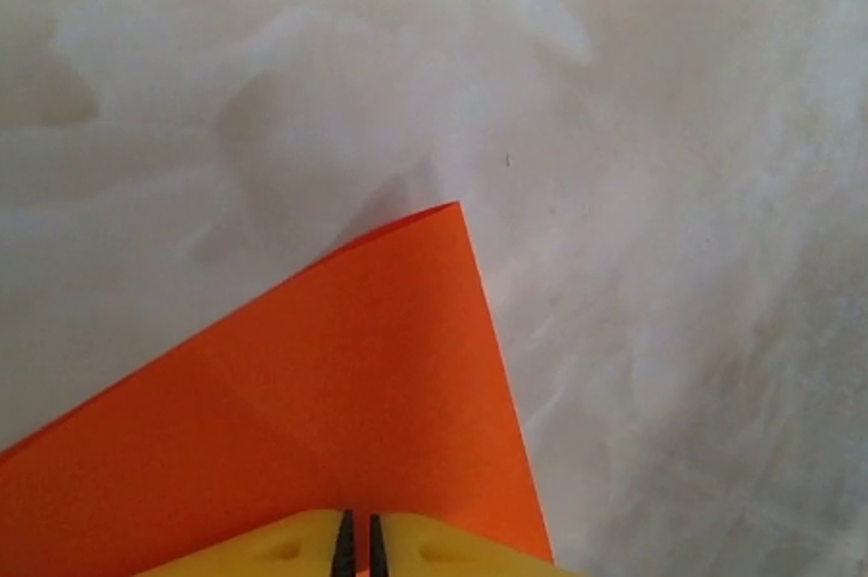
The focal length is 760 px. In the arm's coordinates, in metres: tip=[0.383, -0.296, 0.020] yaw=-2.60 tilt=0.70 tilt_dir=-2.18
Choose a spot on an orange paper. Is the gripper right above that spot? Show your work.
Orange paper: pixel (349, 391)
Going straight down, the gripper lands at: (358, 546)
Gap right in the picture ~ -0.002 m
Gap up in the picture ~ 0.021 m
Picture right, in the arm's axes = (cos(yaw), sin(yaw)) = (cos(-2.60), sin(-2.60)) = (-0.857, -0.516)
Picture up, in the arm's axes = (-sin(yaw), cos(yaw)) = (0.516, -0.857)
Move = gap right * picture right + gap up * picture up = -0.002 * (-0.857, -0.516) + 0.021 * (0.516, -0.857) = (0.013, -0.017) m
Target = tip + move = (0.383, -0.296) + (0.013, -0.017) = (0.396, -0.313) m
Distance to move = sqrt(0.013**2 + (-0.017)**2) = 0.021 m
Lined up (within 0.02 m)? 0.021 >= 0.02, so no
